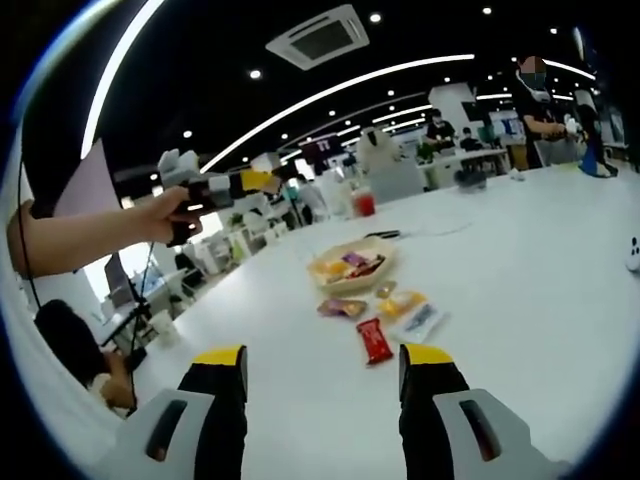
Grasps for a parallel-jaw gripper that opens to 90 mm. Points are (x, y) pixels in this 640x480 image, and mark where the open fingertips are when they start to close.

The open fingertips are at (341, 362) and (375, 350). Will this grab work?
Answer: No

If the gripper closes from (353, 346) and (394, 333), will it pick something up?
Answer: Yes

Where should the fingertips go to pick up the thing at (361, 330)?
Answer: [[357, 346], [390, 334]]

